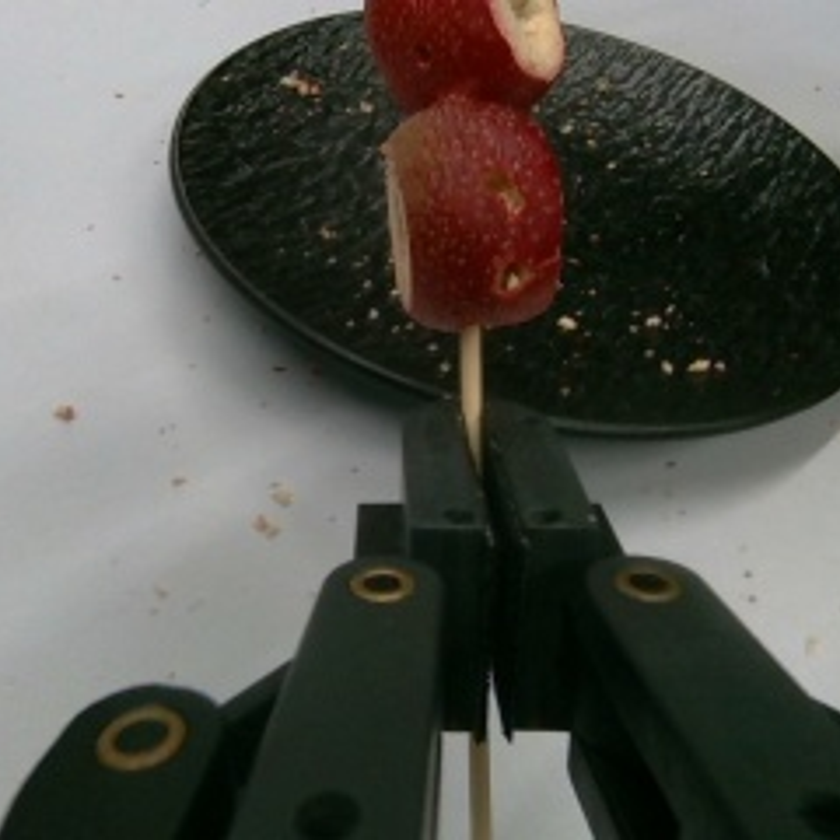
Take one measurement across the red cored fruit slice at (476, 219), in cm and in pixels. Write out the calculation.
Real size: about 2.6 cm
Edges: (466, 98), (486, 325)
Size in the image = sqrt((486 - 466)^2 + (325 - 98)^2) = 228 px
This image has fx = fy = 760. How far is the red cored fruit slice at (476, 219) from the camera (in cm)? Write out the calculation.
Distance = focal length * real size / size in the image = 760 * 2.6 / 228 = 8.7 cm
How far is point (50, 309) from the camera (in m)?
0.191
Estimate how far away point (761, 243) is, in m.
0.227
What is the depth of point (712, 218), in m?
0.237
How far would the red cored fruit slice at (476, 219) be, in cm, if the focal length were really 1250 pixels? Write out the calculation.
Distance = focal length * real size / size in the image = 1250 * 2.6 / 228 = 14.3 cm
